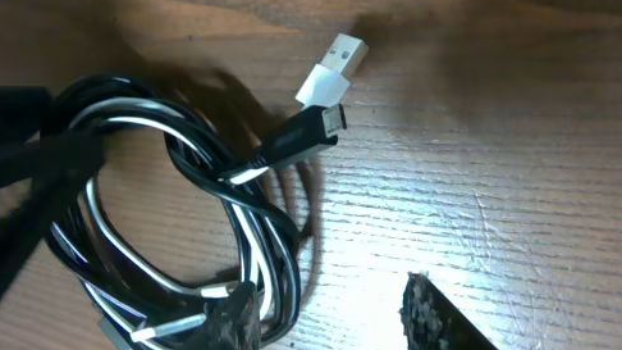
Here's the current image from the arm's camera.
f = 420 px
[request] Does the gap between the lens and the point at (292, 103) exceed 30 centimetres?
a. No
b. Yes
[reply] a
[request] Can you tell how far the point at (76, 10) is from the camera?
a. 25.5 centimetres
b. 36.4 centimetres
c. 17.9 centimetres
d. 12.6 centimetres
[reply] c
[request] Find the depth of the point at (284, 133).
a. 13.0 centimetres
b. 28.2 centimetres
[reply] a
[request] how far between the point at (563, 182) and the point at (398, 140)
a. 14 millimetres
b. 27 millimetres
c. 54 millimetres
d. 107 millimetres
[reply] c
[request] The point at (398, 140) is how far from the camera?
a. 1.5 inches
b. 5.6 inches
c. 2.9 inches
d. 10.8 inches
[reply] b
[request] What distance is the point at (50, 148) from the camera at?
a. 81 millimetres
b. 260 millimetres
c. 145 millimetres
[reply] c
